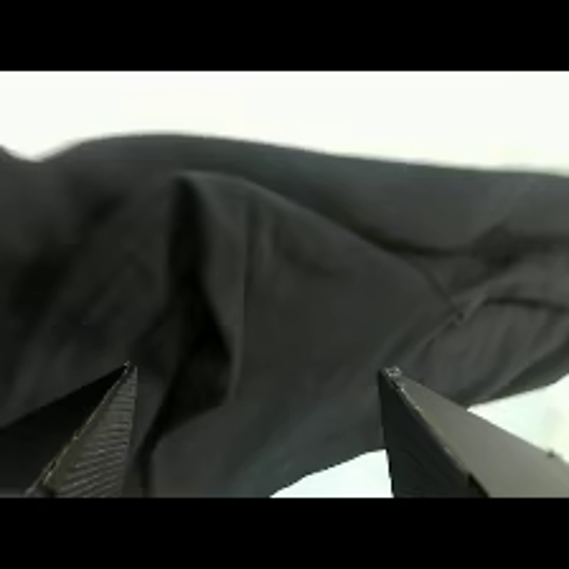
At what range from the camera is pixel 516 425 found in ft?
1.749

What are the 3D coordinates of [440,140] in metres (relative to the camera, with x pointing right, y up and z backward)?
(0.090, 0.079, -0.314)

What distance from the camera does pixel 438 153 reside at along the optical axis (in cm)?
31.7

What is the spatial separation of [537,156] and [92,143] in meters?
0.291

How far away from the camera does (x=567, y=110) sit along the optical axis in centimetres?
37.8

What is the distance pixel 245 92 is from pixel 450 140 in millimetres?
139

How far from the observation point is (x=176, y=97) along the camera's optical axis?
21.1 cm

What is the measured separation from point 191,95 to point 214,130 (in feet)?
0.054

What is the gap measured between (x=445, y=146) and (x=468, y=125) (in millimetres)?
19

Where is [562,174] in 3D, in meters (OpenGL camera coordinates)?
(0.200, 0.081, -0.411)

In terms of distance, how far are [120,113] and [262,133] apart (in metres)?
0.061

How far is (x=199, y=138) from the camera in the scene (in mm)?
223

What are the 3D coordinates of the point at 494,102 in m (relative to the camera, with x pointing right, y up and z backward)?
(0.124, 0.104, -0.330)

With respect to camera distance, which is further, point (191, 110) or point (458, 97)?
point (458, 97)

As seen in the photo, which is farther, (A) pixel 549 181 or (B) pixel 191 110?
(A) pixel 549 181

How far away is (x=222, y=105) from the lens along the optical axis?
0.735 ft

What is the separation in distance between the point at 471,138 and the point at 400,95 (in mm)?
69

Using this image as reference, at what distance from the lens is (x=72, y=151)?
19.6 cm

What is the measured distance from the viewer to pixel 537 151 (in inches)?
14.88

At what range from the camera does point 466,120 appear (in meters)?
0.321
